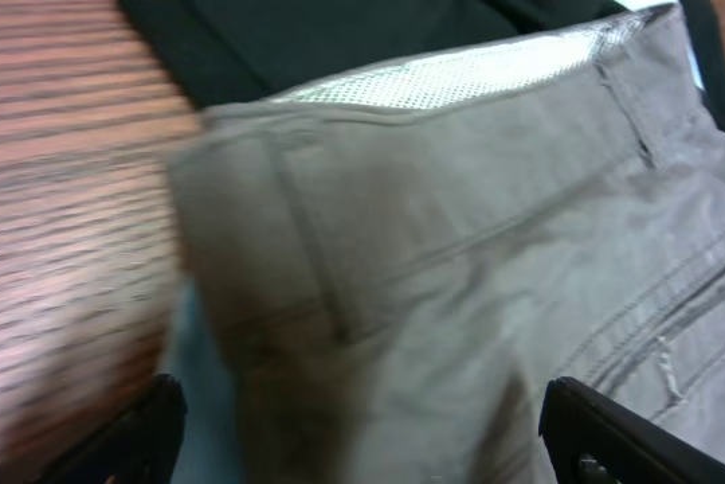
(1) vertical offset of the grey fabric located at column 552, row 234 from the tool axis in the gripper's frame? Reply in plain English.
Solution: The TCP, moving up or down in the gripper's own frame to center on the grey fabric located at column 552, row 234, needs to go 2.1 centimetres up.
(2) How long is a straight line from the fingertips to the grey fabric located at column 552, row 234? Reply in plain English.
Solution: The Euclidean distance from the gripper fingertips to the grey fabric located at column 552, row 234 is 7.2 centimetres.
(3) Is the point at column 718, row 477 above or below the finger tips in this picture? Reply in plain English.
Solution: The point at column 718, row 477 appears below the finger tips in the picture.
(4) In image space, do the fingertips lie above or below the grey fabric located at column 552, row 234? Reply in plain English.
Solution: In the photo, the fingertips are below the grey fabric located at column 552, row 234.
